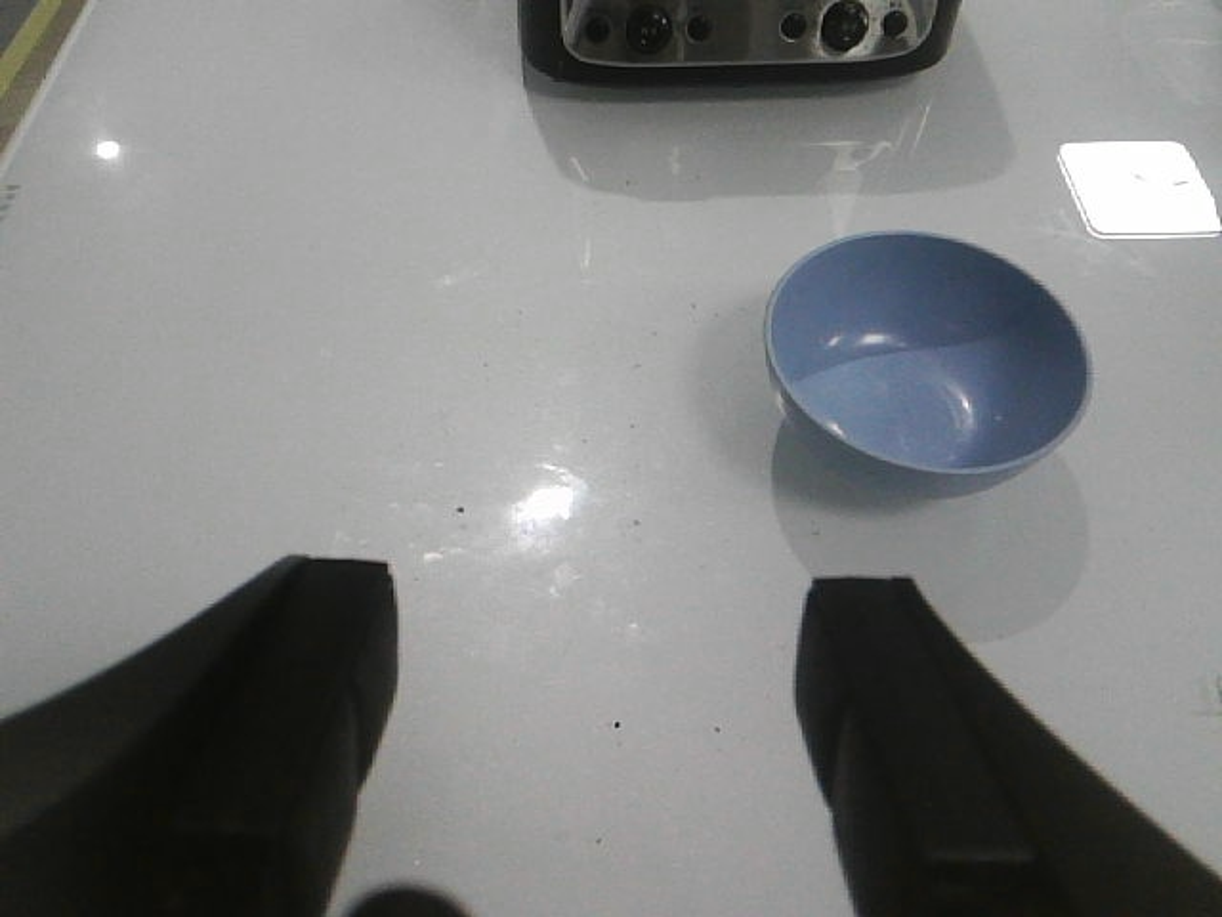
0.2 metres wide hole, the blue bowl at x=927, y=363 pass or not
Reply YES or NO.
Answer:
YES
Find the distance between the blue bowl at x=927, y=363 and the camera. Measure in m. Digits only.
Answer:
0.456
